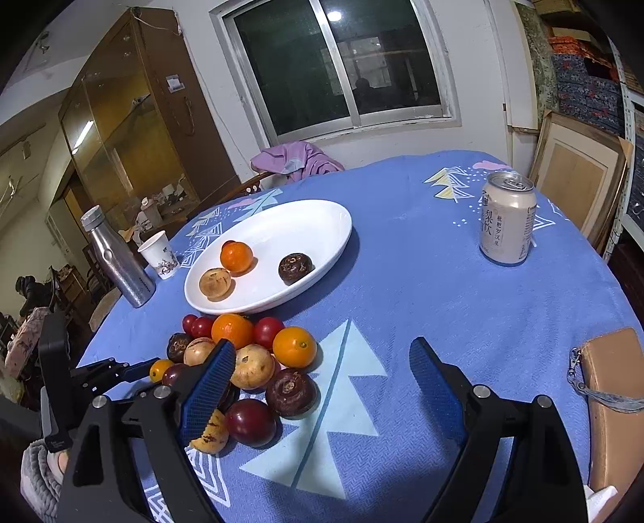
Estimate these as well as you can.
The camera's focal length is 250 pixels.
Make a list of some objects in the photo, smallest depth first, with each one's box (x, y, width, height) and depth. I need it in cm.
- beige round fruit: [190, 410, 39, 44], 14.8 cm
- red grape: [226, 398, 51, 49], 15.0 cm
- beige beverage can: [480, 171, 57, 95], 18.1 cm
- orange citrus fruit: [272, 327, 45, 42], 19.3 cm
- beige round fruit: [230, 344, 45, 46], 19.4 cm
- beige round fruit: [184, 338, 32, 28], 21.2 cm
- orange citrus fruit: [211, 313, 43, 37], 22.1 cm
- red grape: [254, 317, 31, 34], 22.7 cm
- red grape: [191, 317, 23, 22], 25.8 cm
- red grape: [182, 314, 15, 23], 27.3 cm
- beige round fruit: [199, 268, 33, 31], 29.5 cm
- orange citrus fruit: [220, 241, 34, 33], 32.7 cm
- white oval plate: [184, 200, 168, 115], 37.0 cm
- white paper cup: [138, 231, 41, 49], 40.9 cm
- purple cloth: [251, 141, 93, 42], 105.2 cm

